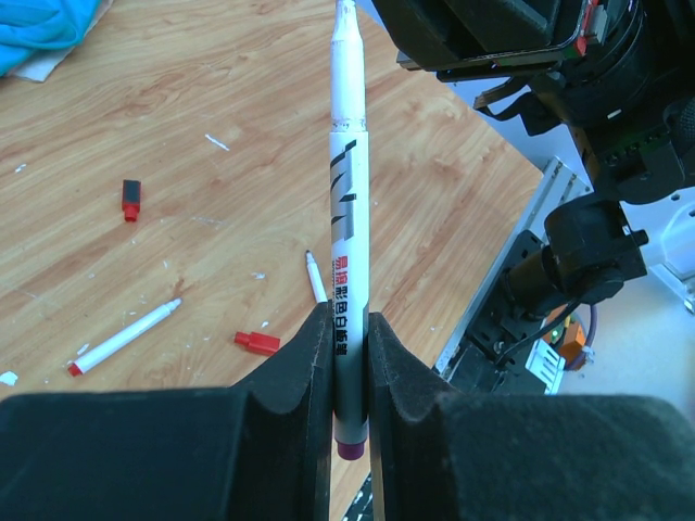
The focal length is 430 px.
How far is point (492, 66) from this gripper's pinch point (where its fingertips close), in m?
0.105

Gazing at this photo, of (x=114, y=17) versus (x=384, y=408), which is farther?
(x=114, y=17)

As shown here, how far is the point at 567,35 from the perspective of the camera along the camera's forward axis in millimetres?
127

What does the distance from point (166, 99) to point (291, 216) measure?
0.544ft

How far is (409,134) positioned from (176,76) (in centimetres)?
27.9

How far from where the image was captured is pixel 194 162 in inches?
15.17

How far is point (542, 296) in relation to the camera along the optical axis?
427 mm

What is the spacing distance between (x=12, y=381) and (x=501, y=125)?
67.3 centimetres

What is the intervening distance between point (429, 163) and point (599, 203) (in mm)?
215

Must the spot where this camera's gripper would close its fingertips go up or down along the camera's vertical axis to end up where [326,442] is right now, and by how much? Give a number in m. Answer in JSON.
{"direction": "down", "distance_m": 0.026}

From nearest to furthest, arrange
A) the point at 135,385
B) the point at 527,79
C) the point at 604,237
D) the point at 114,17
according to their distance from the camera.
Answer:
the point at 527,79 → the point at 135,385 → the point at 604,237 → the point at 114,17

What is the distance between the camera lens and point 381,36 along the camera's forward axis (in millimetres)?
626

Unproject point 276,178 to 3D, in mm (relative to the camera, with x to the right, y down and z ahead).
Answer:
(-76, -84, 417)

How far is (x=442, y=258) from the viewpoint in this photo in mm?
463

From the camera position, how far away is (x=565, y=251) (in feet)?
1.246

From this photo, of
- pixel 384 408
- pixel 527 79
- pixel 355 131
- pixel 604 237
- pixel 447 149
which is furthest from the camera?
pixel 447 149

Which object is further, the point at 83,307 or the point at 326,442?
the point at 83,307

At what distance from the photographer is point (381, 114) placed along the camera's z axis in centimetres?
53.7

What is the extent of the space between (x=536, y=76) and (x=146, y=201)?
30.0 centimetres

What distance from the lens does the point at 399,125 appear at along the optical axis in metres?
0.542

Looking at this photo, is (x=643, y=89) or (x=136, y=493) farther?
(x=643, y=89)

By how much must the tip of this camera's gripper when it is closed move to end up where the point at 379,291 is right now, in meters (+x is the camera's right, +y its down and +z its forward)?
(0.025, 0.007, 0.257)

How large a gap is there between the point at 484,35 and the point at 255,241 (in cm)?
27.9

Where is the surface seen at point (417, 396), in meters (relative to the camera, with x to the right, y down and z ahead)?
(0.011, 0.023, 0.075)

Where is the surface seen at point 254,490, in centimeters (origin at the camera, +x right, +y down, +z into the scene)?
(-1.0, 2.4, 4.4)

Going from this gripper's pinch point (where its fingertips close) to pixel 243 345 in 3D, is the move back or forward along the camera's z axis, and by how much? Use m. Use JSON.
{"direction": "forward", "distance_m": 0.176}

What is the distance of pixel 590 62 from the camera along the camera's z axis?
18.3 centimetres
